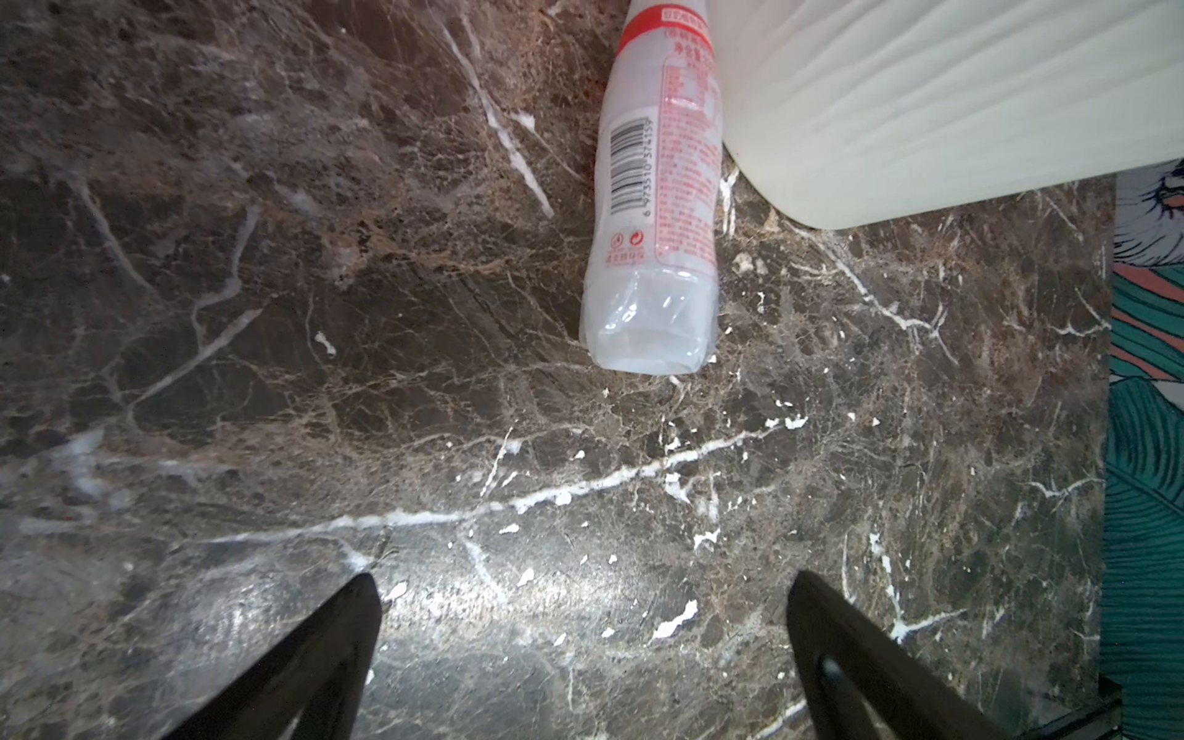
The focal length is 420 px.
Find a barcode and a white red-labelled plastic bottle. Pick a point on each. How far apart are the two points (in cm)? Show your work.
Barcode: pixel (631, 140), depth ~ 16.5 cm
White red-labelled plastic bottle: pixel (651, 281), depth ~ 15.1 cm
Difference in the image plane ~ 5.5 cm
Depth difference = 16.5 - 15.1 = 1.4 cm
Distance = sqrt(difference in the image plane**2 + depth difference**2) = sqrt(5.5**2 + 1.4**2) = 5.7 cm
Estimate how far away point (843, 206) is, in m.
0.233
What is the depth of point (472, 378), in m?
0.180
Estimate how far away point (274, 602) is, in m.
0.149
